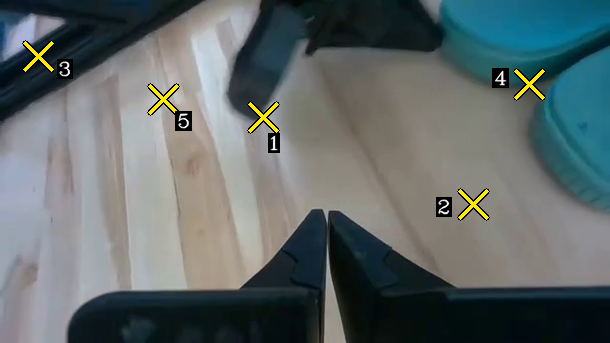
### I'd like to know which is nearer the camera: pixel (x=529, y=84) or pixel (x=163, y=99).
pixel (x=529, y=84)

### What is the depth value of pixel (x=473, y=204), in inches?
about 6.6 in

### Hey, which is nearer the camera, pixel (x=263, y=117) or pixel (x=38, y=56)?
pixel (x=263, y=117)

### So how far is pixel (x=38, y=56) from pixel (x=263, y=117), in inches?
about 12.8 in

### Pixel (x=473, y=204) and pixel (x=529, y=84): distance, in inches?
about 3.2 in

